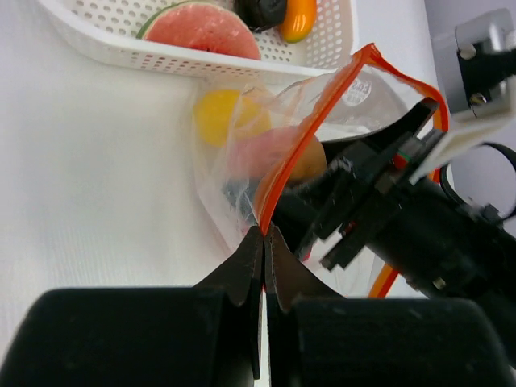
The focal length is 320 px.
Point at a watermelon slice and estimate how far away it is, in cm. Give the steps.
Position in the image: (201, 26)
Edges: (151, 17), (252, 34)
Size in the image = √((252 - 151)² + (34 - 17)²) = 102 px
True size ≈ 11.1 cm
Depth = focal length × true size / size in the image = 320 × 11.1 / 102 = 34.8 cm
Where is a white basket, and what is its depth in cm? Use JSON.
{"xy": [330, 42], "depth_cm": 41.3}
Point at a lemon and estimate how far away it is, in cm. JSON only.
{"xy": [210, 117], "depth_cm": 33.1}
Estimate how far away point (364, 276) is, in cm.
46.9
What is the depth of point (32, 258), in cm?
26.2
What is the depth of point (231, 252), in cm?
36.3
